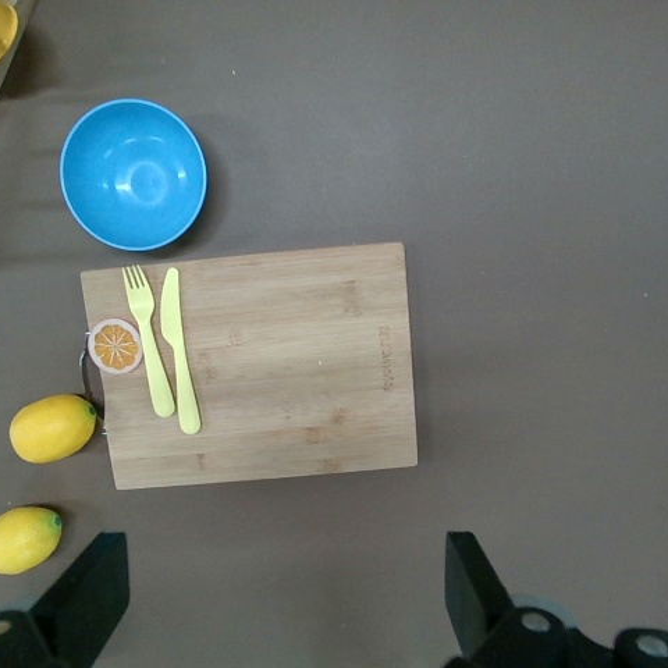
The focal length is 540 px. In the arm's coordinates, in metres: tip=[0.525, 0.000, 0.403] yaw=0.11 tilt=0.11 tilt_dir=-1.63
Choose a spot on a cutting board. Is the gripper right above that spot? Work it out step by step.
Cutting board: at (297, 333)
Where the gripper would land: (318, 325)
Error right in the picture: about -0.022 m
Error up in the picture: about -0.009 m
Picture right, in the arm's axes = (cos(yaw), sin(yaw)) = (cos(0.11), sin(0.11)) = (0.994, 0.110)
Picture up, in the arm's axes = (-sin(yaw), cos(yaw)) = (-0.110, 0.994)
Move = error right * picture right + error up * picture up = -0.022 * (0.994, 0.110) + (-0.009) * (-0.110, 0.994) = (-0.021, -0.011) m
Goal = tip + move = (0.525, 0.000) + (-0.021, -0.011) = (0.504, -0.011) m
Distance to move = sqrt((-0.021)^2 + (-0.011)^2) = 0.024 m
Lined up (within 0.02 m)? 0.024 >= 0.02, so no
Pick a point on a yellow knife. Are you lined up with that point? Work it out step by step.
Yellow knife: at (170, 302)
Where the gripper would land: (318, 325)
Error right in the picture: about -0.151 m
Error up in the picture: about 0.026 m
Picture right, in the arm's axes = (cos(yaw), sin(yaw)) = (cos(0.11), sin(0.11)) = (0.994, 0.110)
Picture up, in the arm's axes = (-sin(yaw), cos(yaw)) = (-0.110, 0.994)
Move = error right * picture right + error up * picture up = -0.151 * (0.994, 0.110) + 0.026 * (-0.110, 0.994) = (-0.153, 0.009) m
Goal = tip + move = (0.525, 0.000) + (-0.153, 0.009) = (0.372, 0.009) m
Distance to move = sqrt((-0.153)^2 + 0.009^2) = 0.153 m
Lined up (within 0.02 m)? 0.153 >= 0.02, so no
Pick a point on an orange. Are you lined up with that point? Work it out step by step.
Orange: at (114, 341)
Where the gripper would land: (318, 325)
Error right in the picture: about -0.211 m
Error up in the picture: about -0.013 m
Picture right, in the arm's axes = (cos(yaw), sin(yaw)) = (cos(0.11), sin(0.11)) = (0.994, 0.110)
Picture up, in the arm's axes = (-sin(yaw), cos(yaw)) = (-0.110, 0.994)
Move = error right * picture right + error up * picture up = -0.211 * (0.994, 0.110) + (-0.013) * (-0.110, 0.994) = (-0.208, -0.036) m
Goal = tip + move = (0.525, 0.000) + (-0.208, -0.036) = (0.317, -0.036) m
Distance to move = sqrt((-0.208)^2 + (-0.036)^2) = 0.211 m
Lined up (within 0.02 m)? 0.211 >= 0.02, so no
